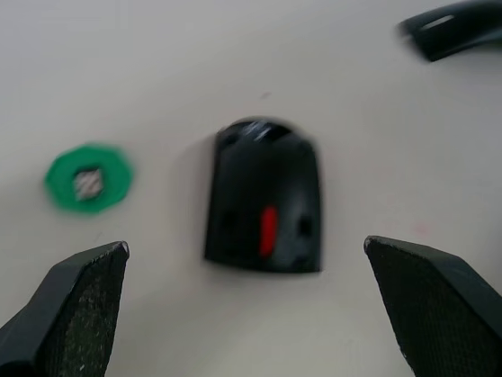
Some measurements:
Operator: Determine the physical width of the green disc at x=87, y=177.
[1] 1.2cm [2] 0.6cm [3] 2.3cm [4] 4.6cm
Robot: 4
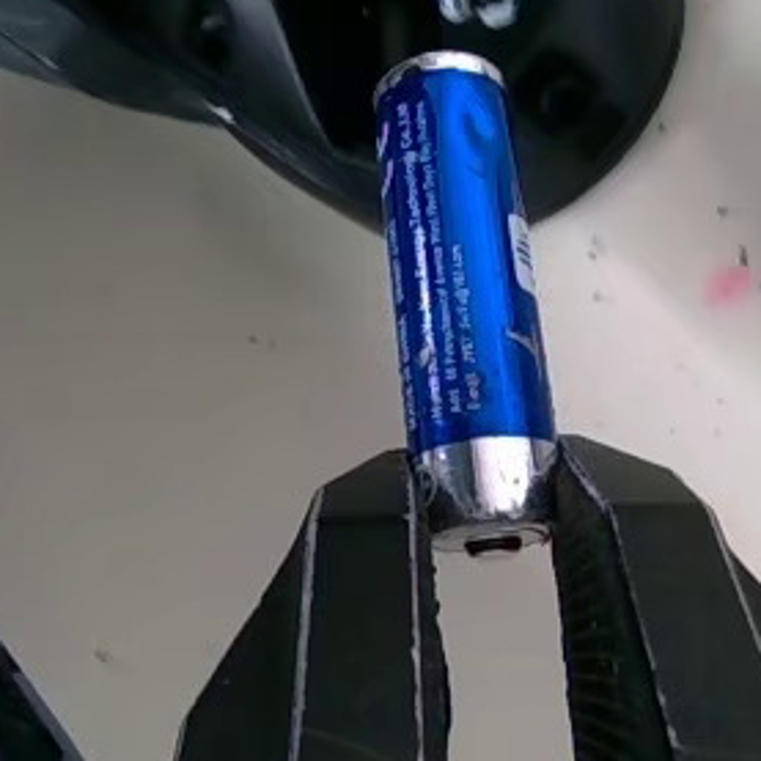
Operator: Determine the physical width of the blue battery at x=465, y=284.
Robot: 1.3cm
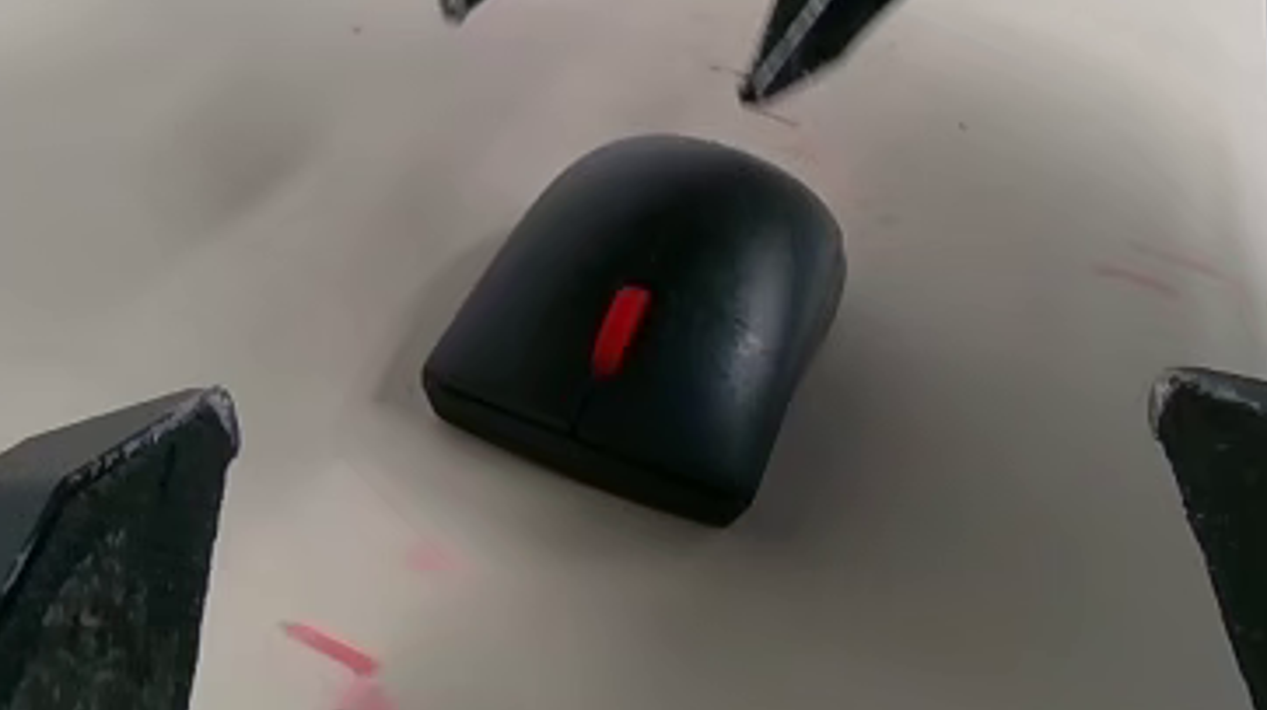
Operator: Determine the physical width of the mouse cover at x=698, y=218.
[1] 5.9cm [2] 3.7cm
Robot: 1
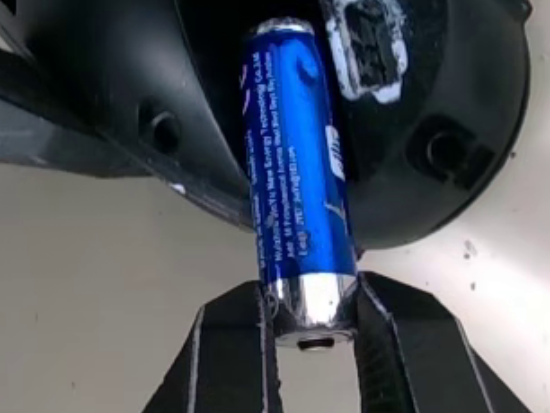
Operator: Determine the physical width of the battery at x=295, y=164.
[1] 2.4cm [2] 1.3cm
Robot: 2
